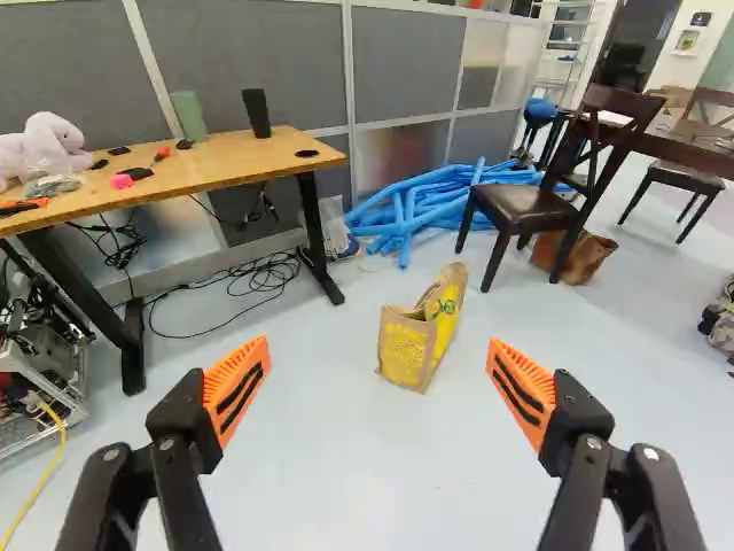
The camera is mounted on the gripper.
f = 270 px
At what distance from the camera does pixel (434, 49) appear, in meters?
about 1.64 metres

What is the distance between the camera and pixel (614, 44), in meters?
about 5.28 metres

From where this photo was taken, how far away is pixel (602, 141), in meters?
about 1.25 metres

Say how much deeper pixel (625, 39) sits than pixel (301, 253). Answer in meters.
about 3.40 metres

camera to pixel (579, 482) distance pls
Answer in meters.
about 0.09 metres

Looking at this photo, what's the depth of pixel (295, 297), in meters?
about 1.47 metres

